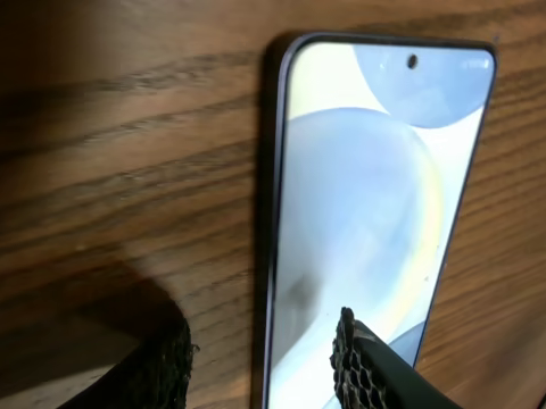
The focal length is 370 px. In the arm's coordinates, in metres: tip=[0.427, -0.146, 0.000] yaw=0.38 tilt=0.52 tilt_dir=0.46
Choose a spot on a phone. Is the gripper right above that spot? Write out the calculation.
Phone: at (378, 97)
Where the gripper would land: (259, 331)
Error right in the image ≈ 0.026 m
Error up in the image ≈ 0.059 m
Image right, in the arm's axes = (cos(yaw), sin(yaw)) = (cos(0.38), sin(0.38)) = (0.929, 0.371)
Image up, in the arm's axes = (-sin(yaw), cos(yaw)) = (-0.371, 0.929)
Move = error right * image right + error up * image up = 0.026 * (0.929, 0.371) + 0.059 * (-0.371, 0.929) = (0.002, 0.064) m
Target = tip + move = (0.427, -0.146) + (0.002, 0.064) = (0.429, -0.082) m
Length of the move = sqrt(0.002^2 + 0.064^2) = 0.064 m
Lined up (within 0.02 m)? 0.064 >= 0.02, so no
